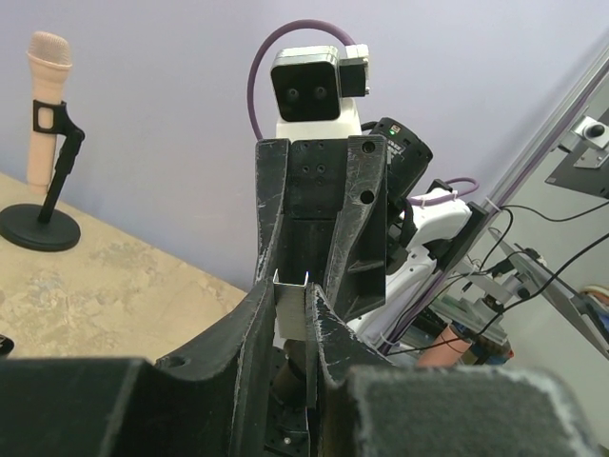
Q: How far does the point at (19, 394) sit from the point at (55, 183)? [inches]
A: 26.2 in
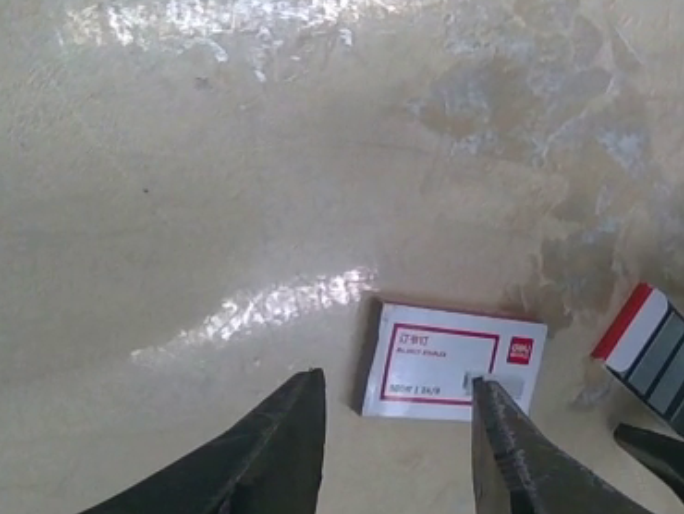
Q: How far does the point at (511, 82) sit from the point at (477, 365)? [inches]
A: 4.0 in
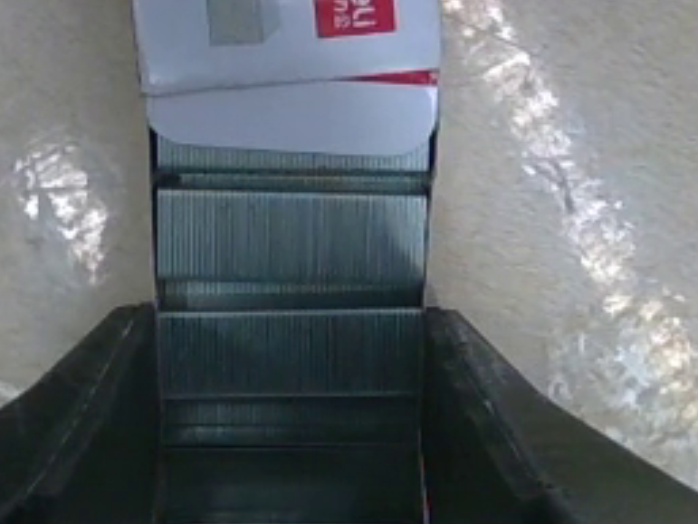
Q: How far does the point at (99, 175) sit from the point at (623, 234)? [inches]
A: 2.9 in
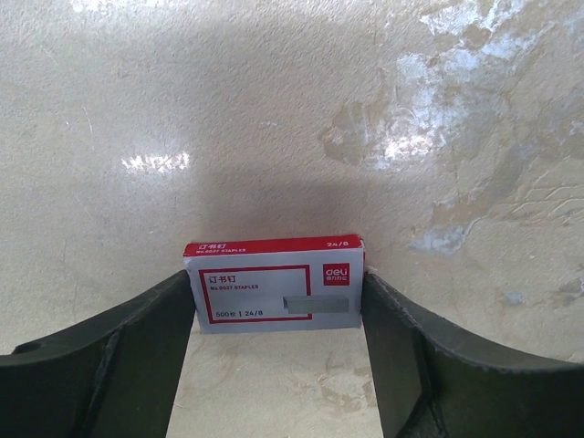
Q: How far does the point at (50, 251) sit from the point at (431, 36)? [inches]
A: 6.4 in
